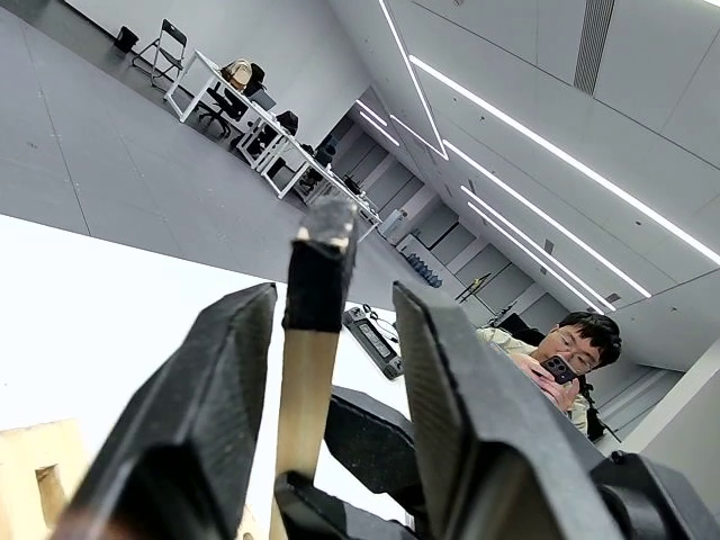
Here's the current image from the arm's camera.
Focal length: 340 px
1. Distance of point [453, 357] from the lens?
62 millimetres.
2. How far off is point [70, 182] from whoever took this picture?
1589 millimetres.
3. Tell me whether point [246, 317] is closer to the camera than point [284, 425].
Yes.
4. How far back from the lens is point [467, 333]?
67 millimetres.
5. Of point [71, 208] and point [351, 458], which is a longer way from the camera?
Point [71, 208].
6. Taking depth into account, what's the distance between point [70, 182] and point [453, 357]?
2090 millimetres.
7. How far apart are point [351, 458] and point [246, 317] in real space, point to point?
111 millimetres.
